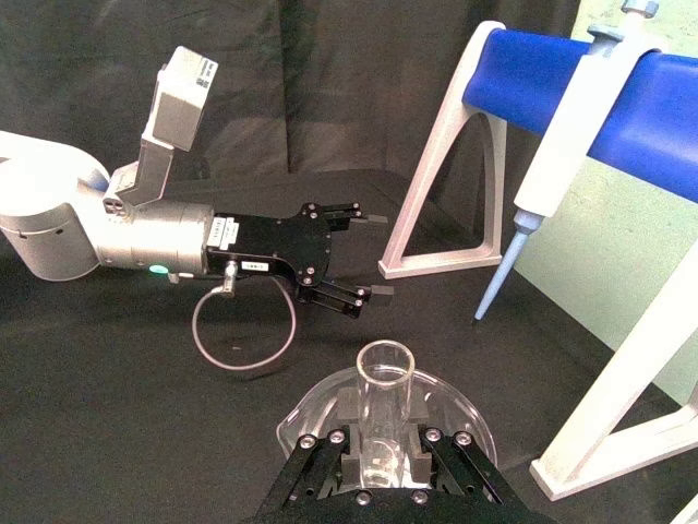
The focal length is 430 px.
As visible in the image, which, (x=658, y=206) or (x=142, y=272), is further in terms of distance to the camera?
(x=658, y=206)

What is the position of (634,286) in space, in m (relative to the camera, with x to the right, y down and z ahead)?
(0.472, 0.039, 0.703)

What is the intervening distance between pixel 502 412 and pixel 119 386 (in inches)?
12.70

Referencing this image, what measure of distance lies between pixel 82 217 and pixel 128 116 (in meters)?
0.423

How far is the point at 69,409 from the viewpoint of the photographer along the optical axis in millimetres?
333

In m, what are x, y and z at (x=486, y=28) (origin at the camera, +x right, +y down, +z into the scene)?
(0.130, -0.219, 0.399)

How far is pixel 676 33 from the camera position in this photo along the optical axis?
1.935 ft

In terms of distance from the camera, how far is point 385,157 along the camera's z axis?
0.827 metres

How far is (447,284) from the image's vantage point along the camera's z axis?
20.23 inches

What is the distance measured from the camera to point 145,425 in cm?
32.6

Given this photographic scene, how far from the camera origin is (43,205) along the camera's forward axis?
0.290m

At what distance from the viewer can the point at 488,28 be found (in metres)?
0.398

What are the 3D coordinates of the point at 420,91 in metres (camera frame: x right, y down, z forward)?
(0.129, -0.306, 0.764)

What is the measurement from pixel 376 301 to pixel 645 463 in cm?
23.6

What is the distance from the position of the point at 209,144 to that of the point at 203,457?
53.9 cm

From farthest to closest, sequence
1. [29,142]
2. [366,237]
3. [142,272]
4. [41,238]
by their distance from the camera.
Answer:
[366,237]
[142,272]
[29,142]
[41,238]

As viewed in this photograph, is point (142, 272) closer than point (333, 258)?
Yes

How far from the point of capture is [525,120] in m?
0.350

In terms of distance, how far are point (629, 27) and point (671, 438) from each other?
30.0 centimetres

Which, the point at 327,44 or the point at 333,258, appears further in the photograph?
the point at 327,44

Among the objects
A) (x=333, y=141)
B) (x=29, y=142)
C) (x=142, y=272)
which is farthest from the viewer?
(x=333, y=141)

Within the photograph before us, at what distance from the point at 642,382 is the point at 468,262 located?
30.6cm

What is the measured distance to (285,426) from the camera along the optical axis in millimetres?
182
